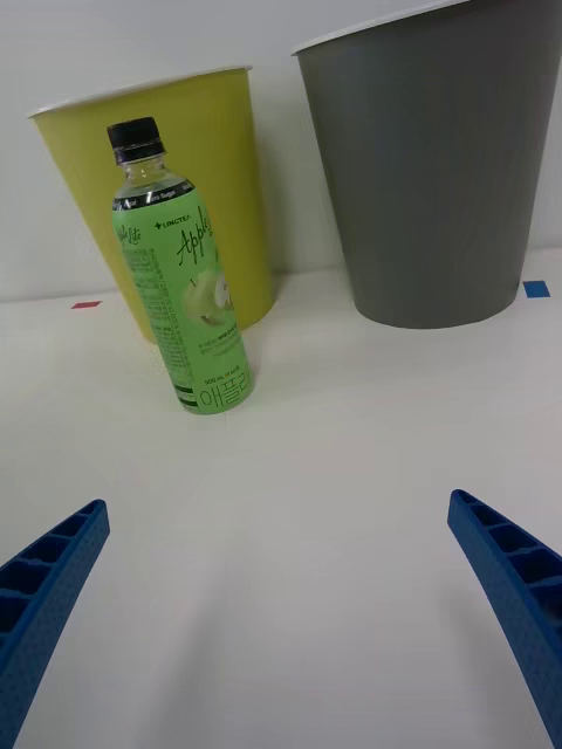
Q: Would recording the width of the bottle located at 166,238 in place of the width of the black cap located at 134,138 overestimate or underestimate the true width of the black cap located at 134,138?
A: Overestimate
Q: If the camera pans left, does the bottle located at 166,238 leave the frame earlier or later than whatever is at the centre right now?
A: Later
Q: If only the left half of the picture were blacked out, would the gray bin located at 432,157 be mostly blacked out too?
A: No
